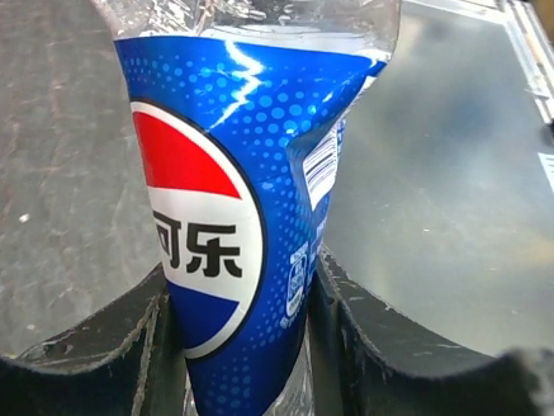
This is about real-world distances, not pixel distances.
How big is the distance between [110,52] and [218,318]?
526mm

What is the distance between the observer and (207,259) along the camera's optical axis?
0.315ft

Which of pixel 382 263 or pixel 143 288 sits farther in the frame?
pixel 382 263

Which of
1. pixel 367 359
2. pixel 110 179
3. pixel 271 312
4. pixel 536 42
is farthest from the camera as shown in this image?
pixel 536 42

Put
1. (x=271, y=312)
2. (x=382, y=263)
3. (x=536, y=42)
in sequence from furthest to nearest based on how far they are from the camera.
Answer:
(x=536, y=42), (x=382, y=263), (x=271, y=312)

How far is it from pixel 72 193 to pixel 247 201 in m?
0.405

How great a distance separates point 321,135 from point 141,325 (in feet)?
0.161

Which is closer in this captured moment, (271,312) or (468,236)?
(271,312)

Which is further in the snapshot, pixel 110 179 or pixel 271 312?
pixel 110 179

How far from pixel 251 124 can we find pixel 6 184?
1.388 feet

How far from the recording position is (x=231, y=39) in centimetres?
8.6

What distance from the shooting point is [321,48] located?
90 mm

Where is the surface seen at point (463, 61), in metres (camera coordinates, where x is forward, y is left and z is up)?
(0.754, -0.282, 0.222)

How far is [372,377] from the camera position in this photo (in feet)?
0.239

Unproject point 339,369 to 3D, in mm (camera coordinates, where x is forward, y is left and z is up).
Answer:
(97, -12, -31)

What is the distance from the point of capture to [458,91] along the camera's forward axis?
71.1 cm

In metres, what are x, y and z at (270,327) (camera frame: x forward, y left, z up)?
(0.103, 0.001, -0.025)

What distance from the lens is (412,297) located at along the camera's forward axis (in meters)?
0.508

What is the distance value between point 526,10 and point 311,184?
98.3 cm

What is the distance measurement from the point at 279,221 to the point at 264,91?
25 millimetres

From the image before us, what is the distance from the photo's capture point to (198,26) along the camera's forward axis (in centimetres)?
8.7

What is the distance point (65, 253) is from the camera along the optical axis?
42.2 centimetres

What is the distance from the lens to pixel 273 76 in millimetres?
87
